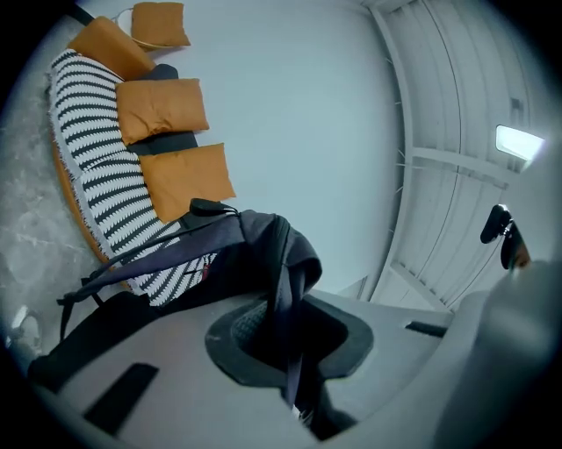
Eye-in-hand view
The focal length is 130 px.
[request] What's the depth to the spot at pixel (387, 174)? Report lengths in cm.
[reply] 126.3 centimetres.
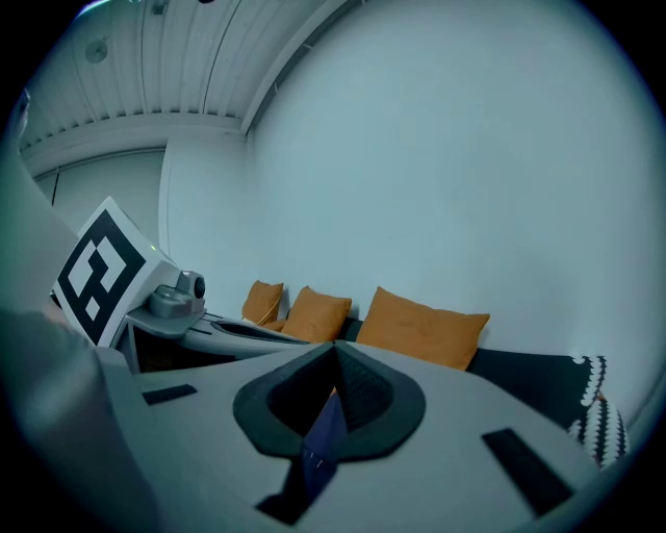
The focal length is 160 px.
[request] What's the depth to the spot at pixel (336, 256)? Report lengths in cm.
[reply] 79.9 centimetres.
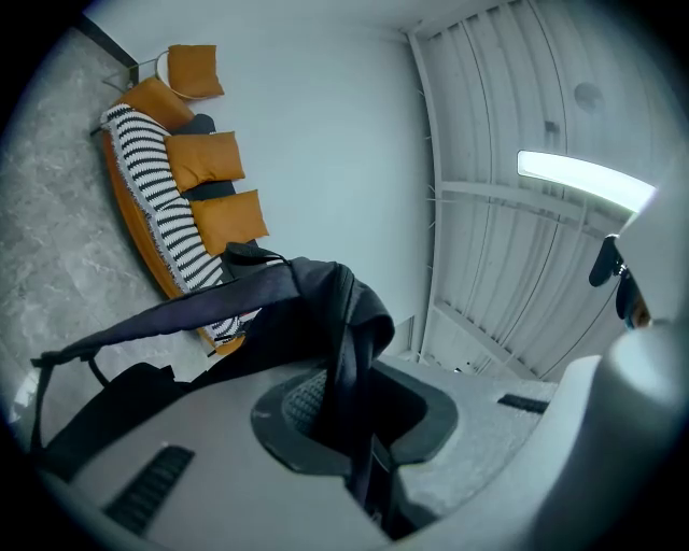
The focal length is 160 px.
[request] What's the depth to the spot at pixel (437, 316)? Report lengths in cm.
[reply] 256.0 centimetres.
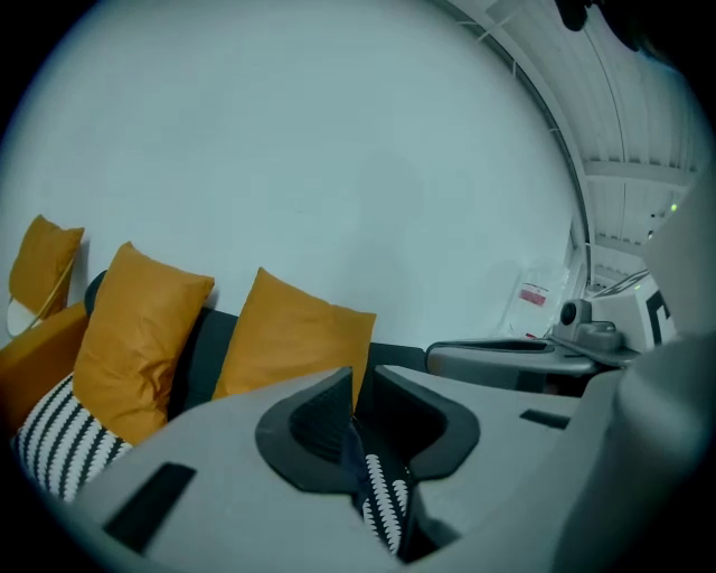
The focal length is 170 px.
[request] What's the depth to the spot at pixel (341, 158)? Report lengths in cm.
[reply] 45.2 centimetres.
